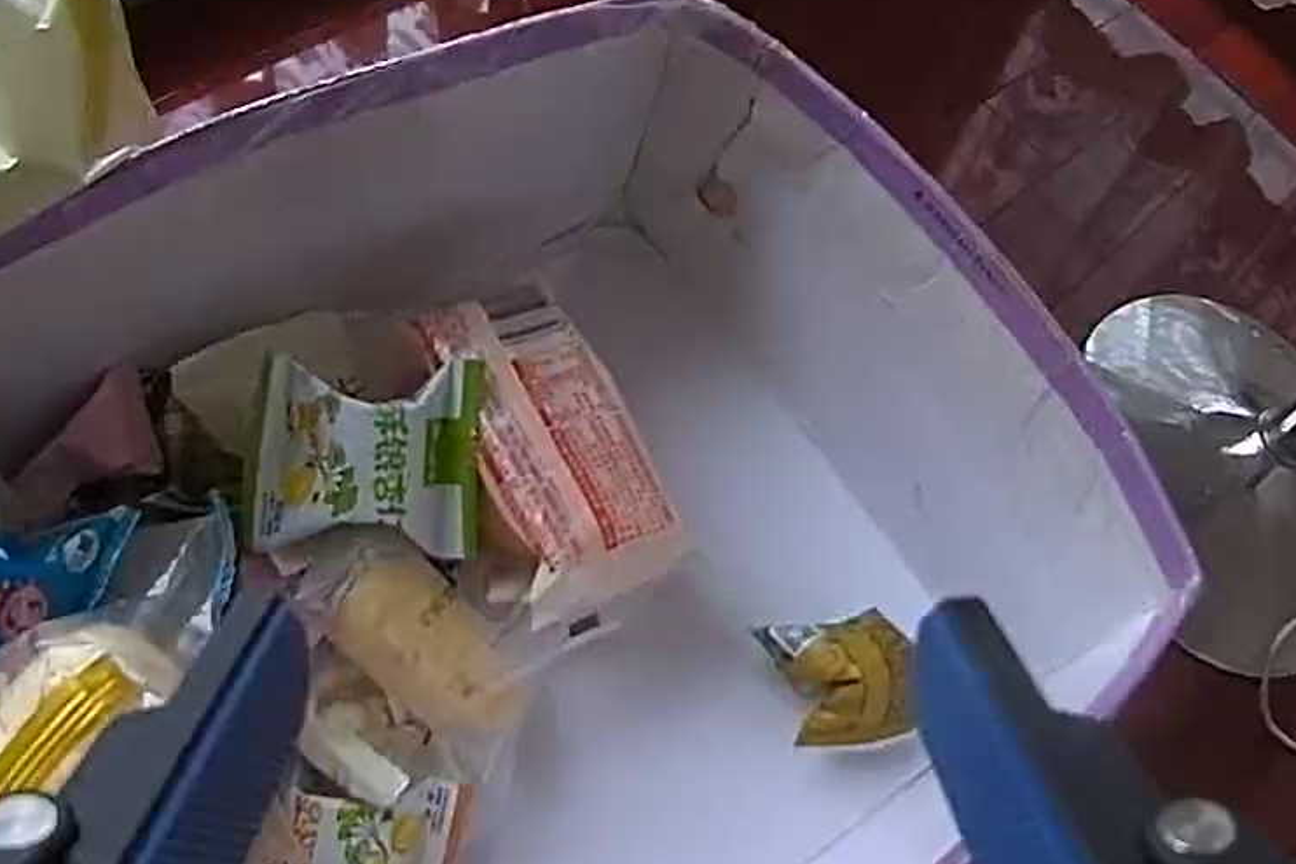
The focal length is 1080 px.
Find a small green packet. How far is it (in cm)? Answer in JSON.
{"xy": [360, 461], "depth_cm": 29.3}
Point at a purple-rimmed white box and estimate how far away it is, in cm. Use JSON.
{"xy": [966, 280], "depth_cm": 29.8}
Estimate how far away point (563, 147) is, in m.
0.360
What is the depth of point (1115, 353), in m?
1.012
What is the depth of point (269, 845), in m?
0.256
